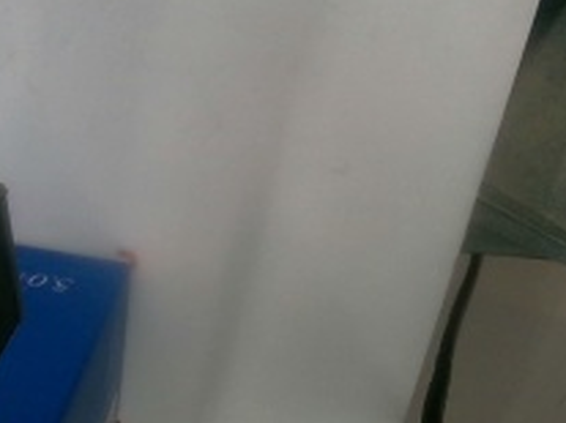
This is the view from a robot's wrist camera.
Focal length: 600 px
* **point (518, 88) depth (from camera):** 36.5 cm
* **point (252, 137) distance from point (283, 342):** 10.1 cm
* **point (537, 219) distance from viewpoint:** 37.8 cm
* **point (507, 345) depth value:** 103.7 cm
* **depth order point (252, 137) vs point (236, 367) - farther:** point (236, 367)
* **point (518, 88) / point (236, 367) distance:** 23.5 cm
